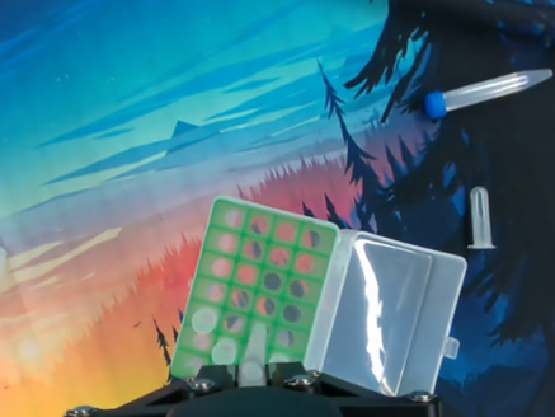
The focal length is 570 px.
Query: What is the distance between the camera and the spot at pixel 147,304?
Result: 515 millimeters
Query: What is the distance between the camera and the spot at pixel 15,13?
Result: 525 millimeters
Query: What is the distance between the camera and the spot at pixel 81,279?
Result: 518 millimeters
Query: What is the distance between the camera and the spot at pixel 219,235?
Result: 379 millimeters
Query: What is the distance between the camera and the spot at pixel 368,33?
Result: 510 millimeters
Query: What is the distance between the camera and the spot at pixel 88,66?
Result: 521 millimeters
